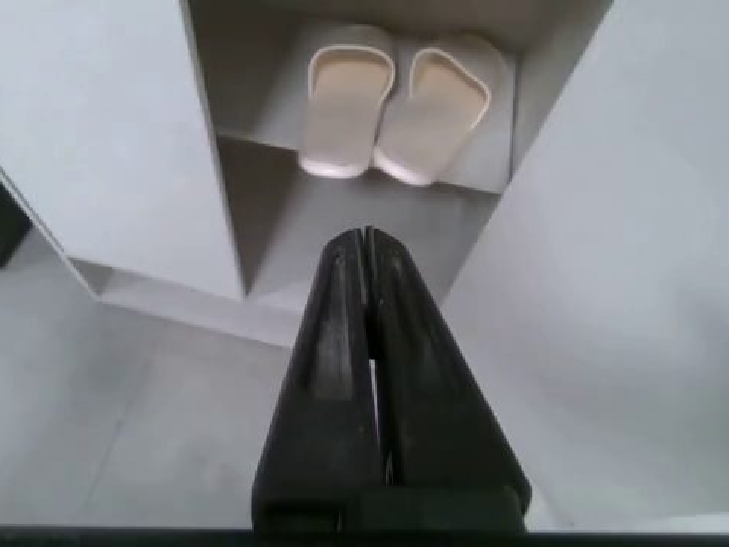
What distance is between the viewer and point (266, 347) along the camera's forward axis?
790mm

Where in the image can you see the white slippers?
[409,104]

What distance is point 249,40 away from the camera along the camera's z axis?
0.578 metres

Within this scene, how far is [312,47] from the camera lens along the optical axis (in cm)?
56.9

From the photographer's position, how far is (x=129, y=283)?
0.821 metres

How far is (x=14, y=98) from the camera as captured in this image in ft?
1.461

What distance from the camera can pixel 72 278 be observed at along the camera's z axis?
838 millimetres
